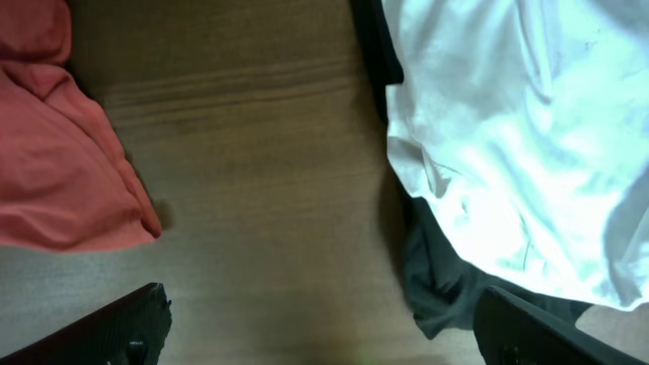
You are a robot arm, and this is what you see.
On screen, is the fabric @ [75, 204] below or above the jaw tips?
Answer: In the photo, the fabric @ [75, 204] is above the jaw tips.
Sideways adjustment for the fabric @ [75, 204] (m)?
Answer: Roughly 0.239 m left for the fabric @ [75, 204].
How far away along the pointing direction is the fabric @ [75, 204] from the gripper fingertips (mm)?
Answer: Looks like 204 mm.
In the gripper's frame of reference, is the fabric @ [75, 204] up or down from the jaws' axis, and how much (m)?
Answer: Shift 0.079 m down.
